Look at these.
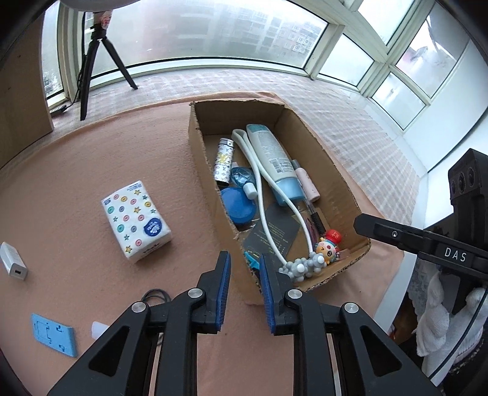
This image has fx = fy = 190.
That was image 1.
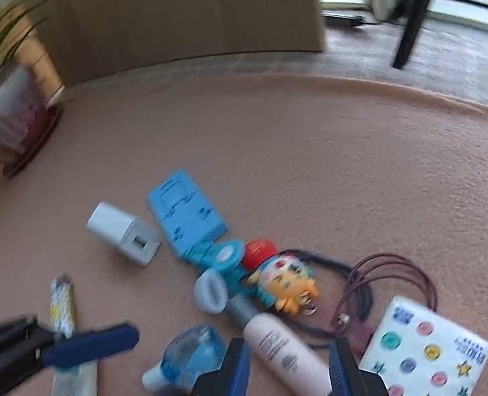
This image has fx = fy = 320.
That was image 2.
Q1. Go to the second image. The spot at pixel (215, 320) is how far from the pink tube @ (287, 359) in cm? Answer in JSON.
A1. {"result_cm": 5.7}

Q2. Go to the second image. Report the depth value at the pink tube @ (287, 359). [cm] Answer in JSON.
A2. {"result_cm": 13.0}

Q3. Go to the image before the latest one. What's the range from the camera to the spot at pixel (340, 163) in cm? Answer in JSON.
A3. {"result_cm": 34.8}

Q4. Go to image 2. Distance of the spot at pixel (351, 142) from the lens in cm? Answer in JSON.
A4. {"result_cm": 21.1}

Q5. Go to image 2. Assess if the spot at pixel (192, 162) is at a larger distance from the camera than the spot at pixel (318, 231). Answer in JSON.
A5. {"result": true}

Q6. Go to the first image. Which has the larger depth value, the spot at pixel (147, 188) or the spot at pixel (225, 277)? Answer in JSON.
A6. {"result": "spot at pixel (147, 188)"}

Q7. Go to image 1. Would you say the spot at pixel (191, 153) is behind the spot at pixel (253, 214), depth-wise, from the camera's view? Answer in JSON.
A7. {"result": true}

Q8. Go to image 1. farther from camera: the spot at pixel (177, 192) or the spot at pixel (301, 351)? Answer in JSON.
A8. {"result": "spot at pixel (177, 192)"}

